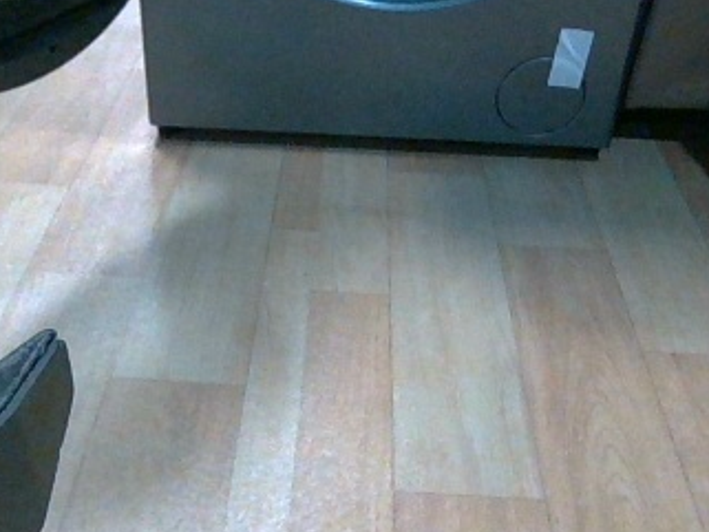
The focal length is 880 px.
Prompt: Roughly how far is the surface at [248, 511] from the surface at [630, 477] in the actual scene?
Response: 33.3 cm

Prompt: depth of the wooden floor @ [385, 394]
Response: 84.6 cm

Prompt: The surface at [155, 356] — depth?
Response: 86.1 cm

Prompt: What's the camera's distance to the surface at [601, 473]?
Response: 79.0 cm

Prompt: What's the 3D distance the wooden floor @ [385, 394] to the surface at [601, 473]?
Response: 20.5 cm

Prompt: What's the camera's distance to the surface at [270, 213]?
Response: 105.9 cm

Prompt: Could you work out the distance between the surface at [270, 213] and the surface at [381, 422]?
Response: 34.2 cm

